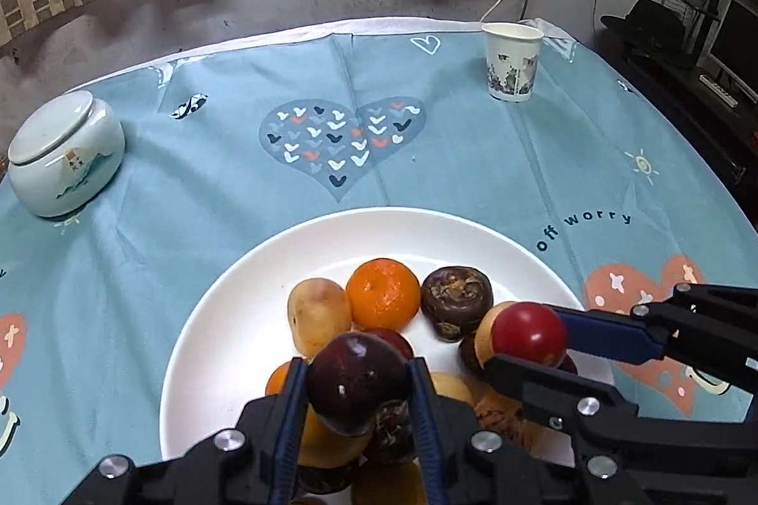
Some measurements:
The dark purple fruit at x=357, y=370 is roughly 3.0 centimetres across.
Of the pair the dark purple fruit at x=357, y=370 and the red cherry tomato at x=527, y=330, the one farther out is the red cherry tomato.
Of the blue cloth at x=68, y=313 and the paper cup at x=513, y=44, the more remote from the camera is the paper cup.
